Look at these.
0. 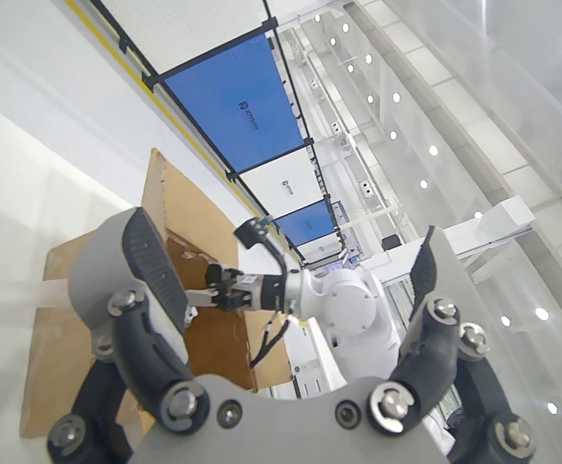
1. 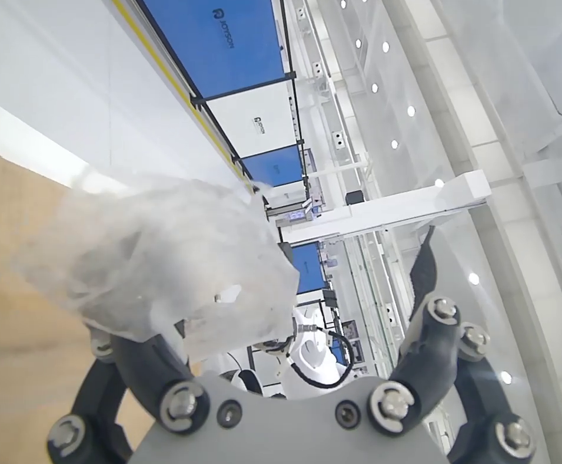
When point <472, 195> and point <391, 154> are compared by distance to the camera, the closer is point <472, 195>.
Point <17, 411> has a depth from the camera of 6.0 inches.
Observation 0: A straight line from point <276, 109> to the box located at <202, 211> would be 101.1 inches long.
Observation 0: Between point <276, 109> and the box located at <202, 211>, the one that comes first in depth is the box located at <202, 211>.
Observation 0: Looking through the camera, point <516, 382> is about 207.3 inches away.
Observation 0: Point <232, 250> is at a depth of 25.6 inches.
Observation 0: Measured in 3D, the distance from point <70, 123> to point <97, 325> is 66.6 inches.
